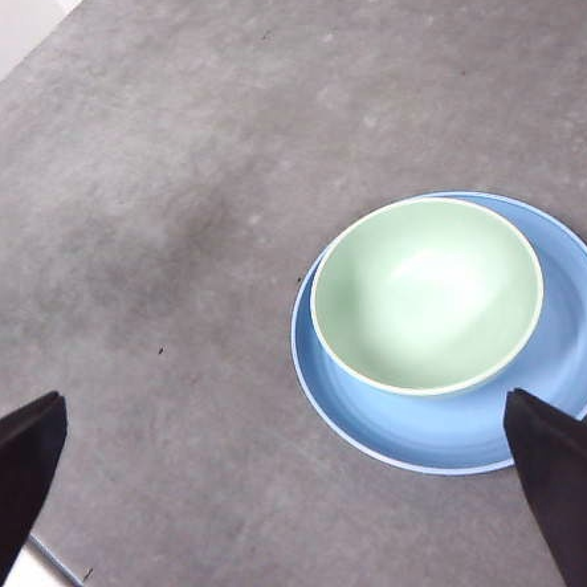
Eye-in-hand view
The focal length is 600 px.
<question>Looking down the gripper's axis, how far ahead of the tips is the plate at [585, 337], in cm?</question>
<answer>22.3 cm.</answer>
<question>Tell me whether the jaws would still fall short of the bowl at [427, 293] once pushed 14 cm along their axis. (yes/no)</question>
<answer>Yes.</answer>
<question>Give the lateral move that would center the gripper on the bowl. Use cm.</question>
<answer>Right by 10.1 cm.</answer>
<question>Would you say the plate is left or right of the gripper?</question>
<answer>Right.</answer>
